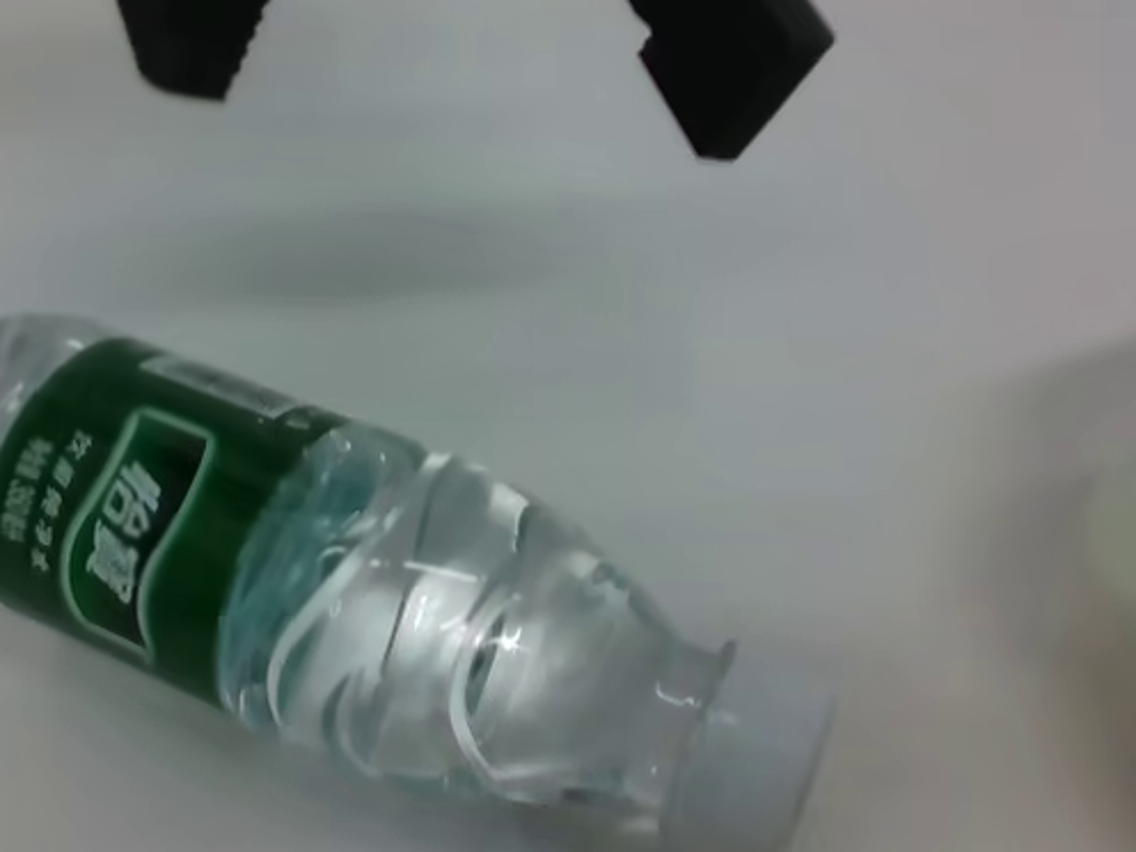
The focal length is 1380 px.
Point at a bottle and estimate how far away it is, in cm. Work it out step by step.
Location: (314, 573)
Edge pixels: (296, 742), (419, 446)
Span in the image = √((419 - 296)² + (742 - 446)²) = 321 px
Physical span ≈ 5.6 cm
Depth = focal length × physical span / span in the image = 1380 × 5.6 / 321 = 24.1 cm
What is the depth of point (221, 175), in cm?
42.9
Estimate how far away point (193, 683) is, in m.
0.25
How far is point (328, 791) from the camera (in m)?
0.26
